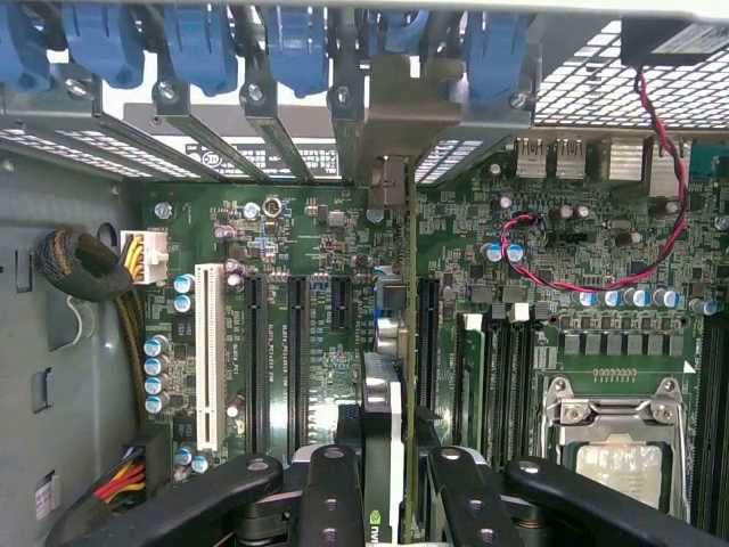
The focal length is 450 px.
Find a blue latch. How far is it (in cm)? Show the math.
Location: (297, 46)
Edge pixels: (270, 54), (325, 48)
Size in pixels = √((325 - 270)² + (54 - 48)²) = 55 px
Physical size ≈ 1.1 cm
Depth = focal length × physical size / size in pixels = 450 × 1.1 / 55 = 9.0 cm
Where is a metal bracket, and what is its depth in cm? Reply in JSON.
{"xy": [387, 125], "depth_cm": 10.7}
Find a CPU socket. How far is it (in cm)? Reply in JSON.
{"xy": [620, 450], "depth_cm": 21.8}
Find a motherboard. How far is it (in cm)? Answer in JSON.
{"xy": [285, 228], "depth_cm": 21.4}
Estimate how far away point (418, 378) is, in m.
0.218
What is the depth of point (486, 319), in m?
0.210
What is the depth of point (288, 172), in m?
0.191
